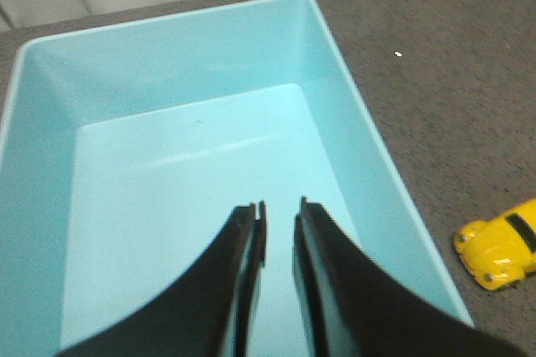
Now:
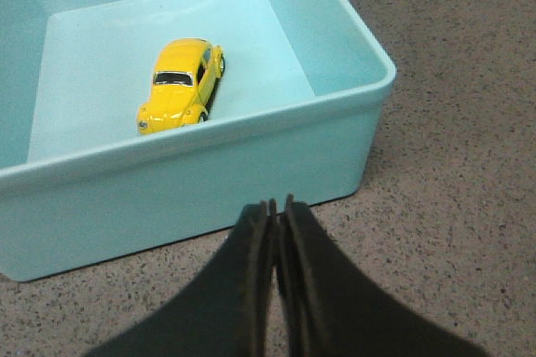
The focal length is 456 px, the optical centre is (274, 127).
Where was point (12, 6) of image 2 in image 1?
[43, 149]
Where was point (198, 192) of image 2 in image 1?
out of view
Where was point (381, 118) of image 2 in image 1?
hidden
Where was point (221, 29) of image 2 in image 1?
[263, 155]
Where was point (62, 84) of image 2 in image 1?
[97, 228]
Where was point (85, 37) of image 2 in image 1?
[117, 160]
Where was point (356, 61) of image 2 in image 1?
hidden
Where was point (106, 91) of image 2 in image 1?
[144, 242]
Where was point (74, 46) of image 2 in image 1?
[106, 172]
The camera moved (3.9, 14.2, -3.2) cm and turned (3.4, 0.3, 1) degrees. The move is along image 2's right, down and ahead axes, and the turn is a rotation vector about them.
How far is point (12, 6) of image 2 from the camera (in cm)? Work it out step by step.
In image 1: (43, 149)
Lens distortion: small
With the camera's turn undone = (43, 149) rotated by (-3.4, -0.3, -1) degrees = (40, 180)
Parallax in y = 180 - 6 = 174 px
Pixels from centre = 180 - 127 = 53 px
Depth = (focal length × move down - pixels from centre × move ahead) / parallax = (456 × 14.2 - 53 × (-3.2)) / 174 = (6475.2 - (-169.6)) / 174 = 6644.8 / 174 = 38.2 cm
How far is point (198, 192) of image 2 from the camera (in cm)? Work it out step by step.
In image 1: out of view, so can't triangulate
Depth by eye ≈ 24.6 cm
